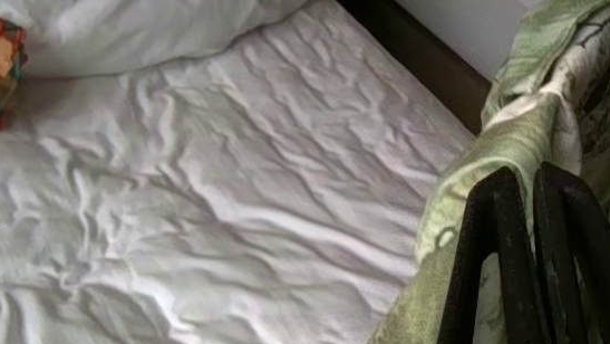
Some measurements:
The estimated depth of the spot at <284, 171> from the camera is 0.931m.
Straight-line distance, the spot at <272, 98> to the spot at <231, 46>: 0.125m.
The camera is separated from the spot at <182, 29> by 1.031m.
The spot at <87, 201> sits 0.837m from the camera.
